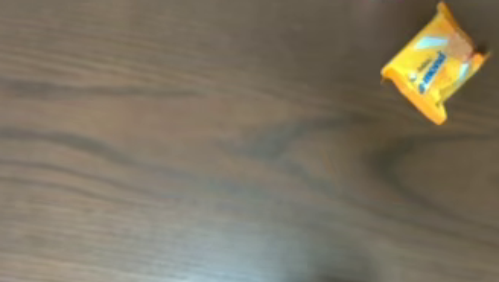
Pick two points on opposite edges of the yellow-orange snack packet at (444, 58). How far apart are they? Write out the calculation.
True span: about 6.5 cm
Opposite edges: (409, 99), (466, 33)
Span in pixels = sqrt((466 - 409)^2 + (99 - 33)^2) = 87 px
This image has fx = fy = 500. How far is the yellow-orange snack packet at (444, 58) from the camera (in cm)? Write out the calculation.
Depth = focal length * true span / span in pixels = 500 * 6.5 / 87 = 37.4 cm
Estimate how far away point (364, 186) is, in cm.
39.1
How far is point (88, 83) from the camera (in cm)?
40.2
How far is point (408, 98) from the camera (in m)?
0.393
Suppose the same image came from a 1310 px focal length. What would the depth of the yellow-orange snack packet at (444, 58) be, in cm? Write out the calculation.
Depth = focal length * true span / span in pixels = 1310 * 6.5 / 87 = 97.9 cm
